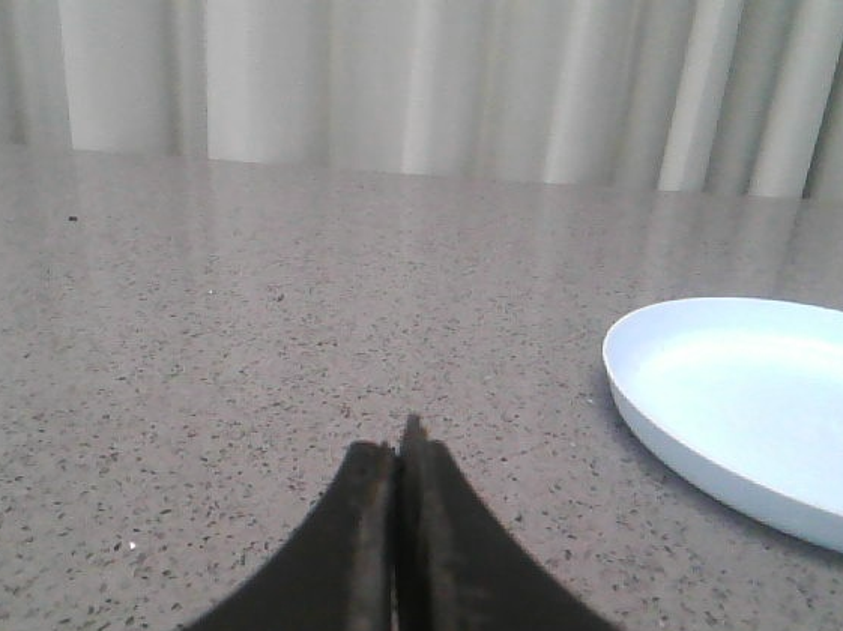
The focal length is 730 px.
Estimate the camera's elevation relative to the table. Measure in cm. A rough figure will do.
15 cm
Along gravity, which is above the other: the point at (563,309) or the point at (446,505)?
the point at (446,505)
